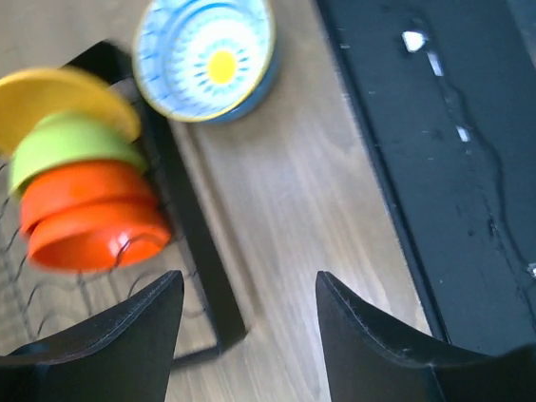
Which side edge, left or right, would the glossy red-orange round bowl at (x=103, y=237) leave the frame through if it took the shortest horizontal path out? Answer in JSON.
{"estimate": "left"}
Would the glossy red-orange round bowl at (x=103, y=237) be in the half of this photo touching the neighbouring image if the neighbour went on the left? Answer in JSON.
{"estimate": "yes"}
